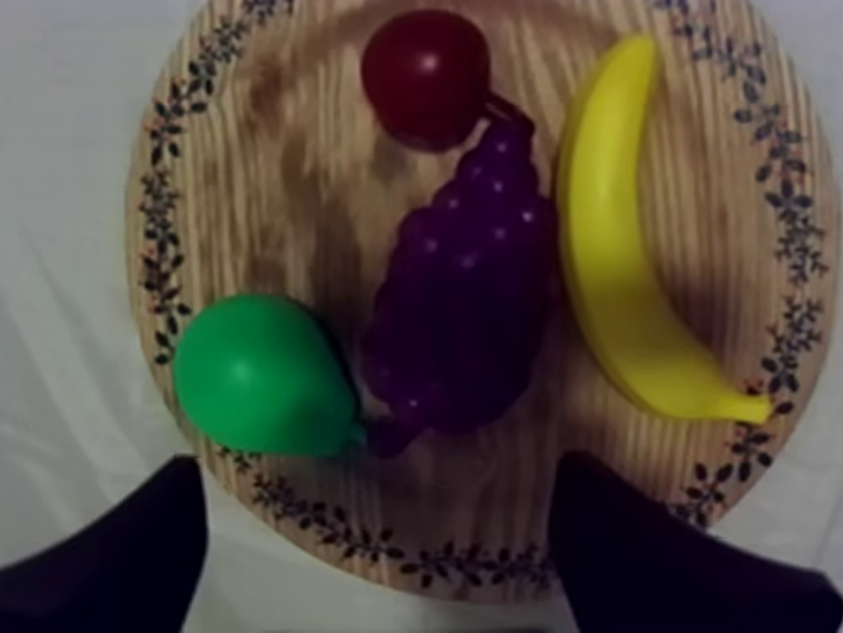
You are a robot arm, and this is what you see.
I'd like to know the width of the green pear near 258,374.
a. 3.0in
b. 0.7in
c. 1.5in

a

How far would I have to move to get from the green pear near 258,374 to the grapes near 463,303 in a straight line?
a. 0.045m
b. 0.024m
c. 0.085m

c

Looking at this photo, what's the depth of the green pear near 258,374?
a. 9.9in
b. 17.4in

a

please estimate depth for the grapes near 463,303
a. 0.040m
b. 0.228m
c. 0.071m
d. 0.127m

b

